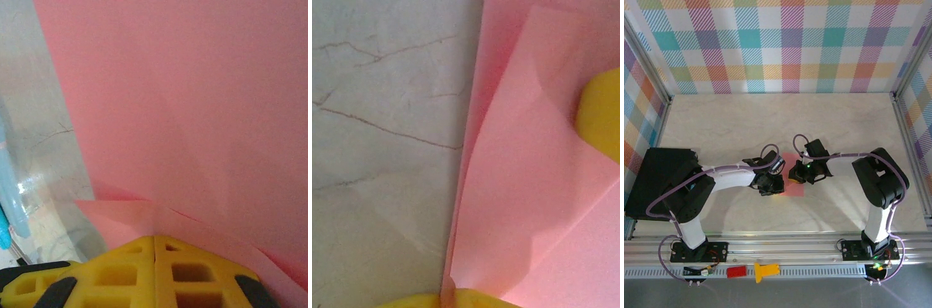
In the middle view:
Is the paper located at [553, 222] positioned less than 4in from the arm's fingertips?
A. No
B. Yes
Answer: B
